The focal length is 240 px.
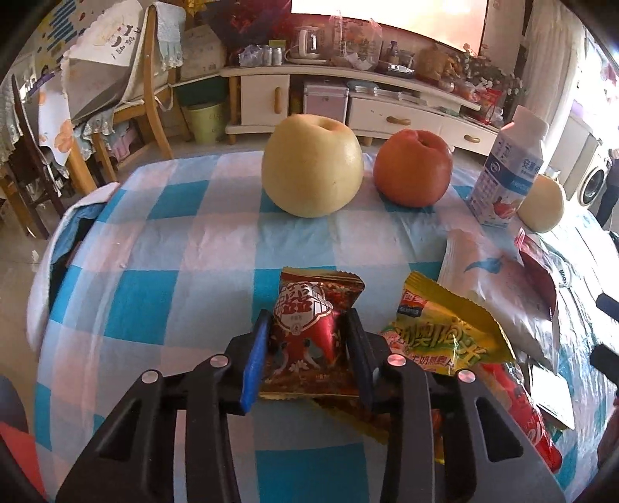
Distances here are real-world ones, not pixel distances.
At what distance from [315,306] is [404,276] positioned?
0.08m

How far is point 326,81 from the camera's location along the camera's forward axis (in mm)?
971

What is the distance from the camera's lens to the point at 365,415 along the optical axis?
0.293ft

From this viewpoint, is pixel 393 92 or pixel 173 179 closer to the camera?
pixel 173 179

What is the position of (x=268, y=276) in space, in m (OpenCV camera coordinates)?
(-0.028, 0.014, 0.155)

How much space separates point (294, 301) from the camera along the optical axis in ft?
0.36

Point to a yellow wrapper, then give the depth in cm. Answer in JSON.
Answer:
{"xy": [445, 333], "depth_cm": 9.9}

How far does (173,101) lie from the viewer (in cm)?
96.2

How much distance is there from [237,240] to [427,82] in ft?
4.94

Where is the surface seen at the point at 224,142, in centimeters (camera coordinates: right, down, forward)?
(-49.8, -65.7, 119.6)

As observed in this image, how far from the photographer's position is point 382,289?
0.15m

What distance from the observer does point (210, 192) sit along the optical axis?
20.8cm

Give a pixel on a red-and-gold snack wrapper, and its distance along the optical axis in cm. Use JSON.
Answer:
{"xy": [313, 329], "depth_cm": 10.3}

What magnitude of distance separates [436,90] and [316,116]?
4.281 ft

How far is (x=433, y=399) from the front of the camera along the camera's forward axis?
63mm

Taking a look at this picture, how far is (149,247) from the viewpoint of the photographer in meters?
0.16

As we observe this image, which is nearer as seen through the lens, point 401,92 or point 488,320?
point 488,320

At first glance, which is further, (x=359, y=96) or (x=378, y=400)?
(x=359, y=96)

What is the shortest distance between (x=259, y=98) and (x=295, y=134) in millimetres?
1121
